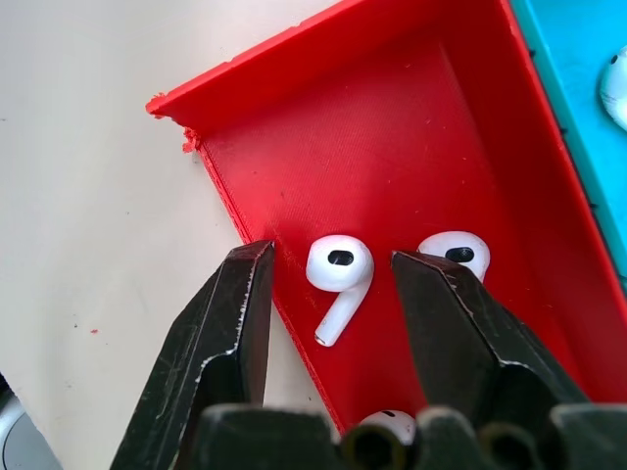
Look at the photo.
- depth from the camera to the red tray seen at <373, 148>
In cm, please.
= 10.8
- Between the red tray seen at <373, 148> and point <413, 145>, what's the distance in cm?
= 1.1
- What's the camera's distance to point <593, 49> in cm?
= 9.8
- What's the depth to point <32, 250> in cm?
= 11.4
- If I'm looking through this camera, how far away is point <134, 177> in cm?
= 11.0
